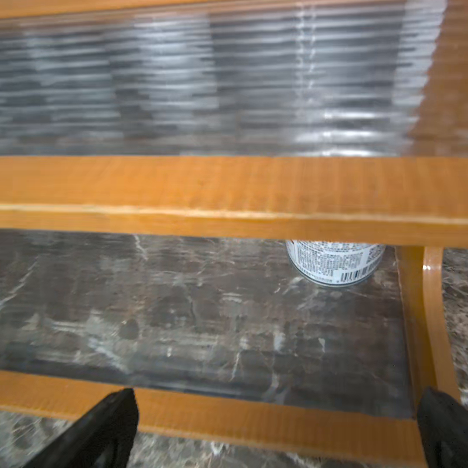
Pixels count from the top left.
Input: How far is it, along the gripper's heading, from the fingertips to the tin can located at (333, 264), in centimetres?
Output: 9.3 centimetres
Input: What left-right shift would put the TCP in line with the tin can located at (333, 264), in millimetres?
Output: right by 36 millimetres
